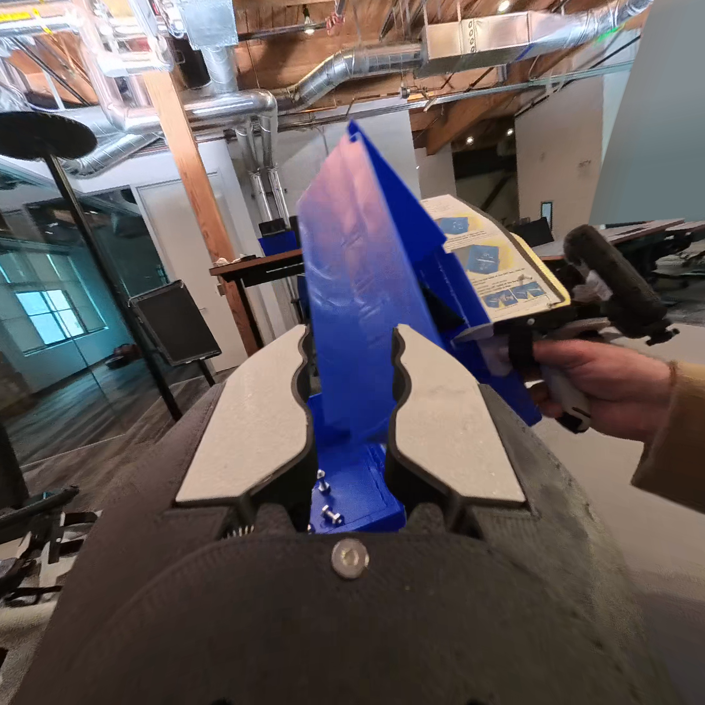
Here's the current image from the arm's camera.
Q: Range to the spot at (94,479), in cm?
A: Roughly 219.9 centimetres.
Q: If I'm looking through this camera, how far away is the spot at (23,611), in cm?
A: Roughly 43.8 centimetres.
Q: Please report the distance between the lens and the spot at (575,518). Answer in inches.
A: Roughly 2.3 inches.
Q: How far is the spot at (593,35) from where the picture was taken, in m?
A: Roughly 3.126 metres.
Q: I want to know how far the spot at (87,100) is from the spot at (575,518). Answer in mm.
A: Roughly 4437 millimetres.
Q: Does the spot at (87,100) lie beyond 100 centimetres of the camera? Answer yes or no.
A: Yes.
